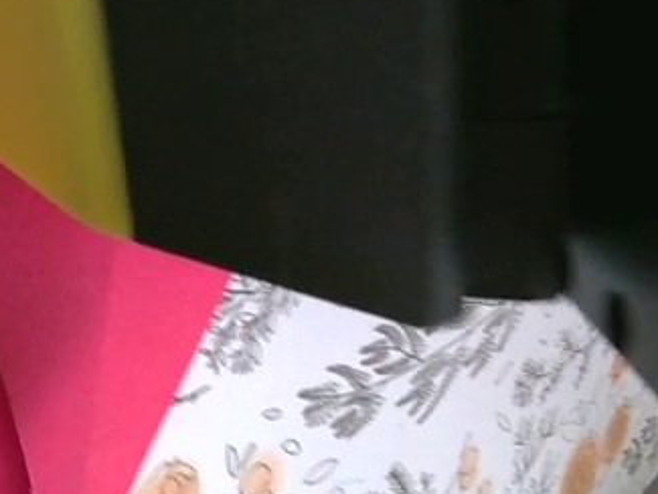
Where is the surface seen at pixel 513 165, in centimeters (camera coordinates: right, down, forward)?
(1.9, -0.8, 8.2)

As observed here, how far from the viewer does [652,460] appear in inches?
16.47

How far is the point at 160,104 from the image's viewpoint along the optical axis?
7.2cm

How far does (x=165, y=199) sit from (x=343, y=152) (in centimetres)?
1.8

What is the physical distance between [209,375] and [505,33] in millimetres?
94

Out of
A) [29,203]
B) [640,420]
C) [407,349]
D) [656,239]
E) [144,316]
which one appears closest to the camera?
[656,239]

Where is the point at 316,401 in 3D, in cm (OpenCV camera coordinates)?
(-0.3, 3.5, 17.9)

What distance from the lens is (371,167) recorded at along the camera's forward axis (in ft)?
0.237

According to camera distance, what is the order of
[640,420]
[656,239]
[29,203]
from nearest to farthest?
[656,239] < [29,203] < [640,420]

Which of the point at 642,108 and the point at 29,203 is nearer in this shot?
the point at 642,108

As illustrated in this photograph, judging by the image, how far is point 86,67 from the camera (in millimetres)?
71

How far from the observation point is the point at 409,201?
73 millimetres

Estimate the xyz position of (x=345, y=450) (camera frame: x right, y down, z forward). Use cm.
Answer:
(0.4, 4.9, 19.2)

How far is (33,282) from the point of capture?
11.6cm

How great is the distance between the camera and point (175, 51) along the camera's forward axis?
70mm

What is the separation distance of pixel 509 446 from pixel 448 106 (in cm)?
21.9

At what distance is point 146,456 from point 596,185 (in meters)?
0.094

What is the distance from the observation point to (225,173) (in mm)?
74

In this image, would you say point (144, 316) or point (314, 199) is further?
point (144, 316)

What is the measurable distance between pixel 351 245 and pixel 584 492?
305 mm

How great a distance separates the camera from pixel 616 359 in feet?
1.118

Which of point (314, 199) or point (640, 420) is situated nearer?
point (314, 199)
